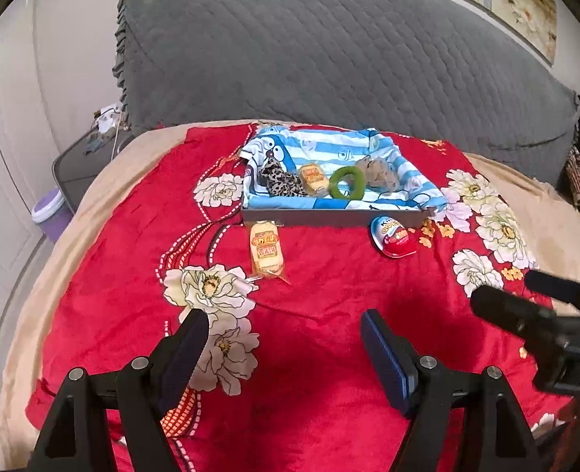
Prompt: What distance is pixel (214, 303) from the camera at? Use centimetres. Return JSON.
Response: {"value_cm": 28.5}

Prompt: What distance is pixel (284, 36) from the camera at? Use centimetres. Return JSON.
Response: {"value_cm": 54.1}

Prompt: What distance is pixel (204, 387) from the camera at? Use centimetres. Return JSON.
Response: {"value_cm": 20.7}

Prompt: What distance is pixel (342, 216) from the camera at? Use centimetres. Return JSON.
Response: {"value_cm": 36.6}

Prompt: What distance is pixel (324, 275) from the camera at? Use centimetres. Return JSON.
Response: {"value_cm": 31.5}

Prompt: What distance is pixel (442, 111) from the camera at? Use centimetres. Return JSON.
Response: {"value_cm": 65.0}

